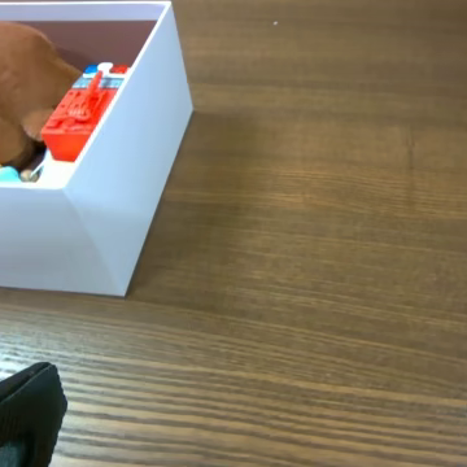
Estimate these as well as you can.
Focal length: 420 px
L/R offset from the gripper to the brown plush (millimetres)	172 to the left
the brown plush distance along gripper axis (millimetres)	214
Wrist-cam up/down from the gripper's centerline toward the brown plush	up
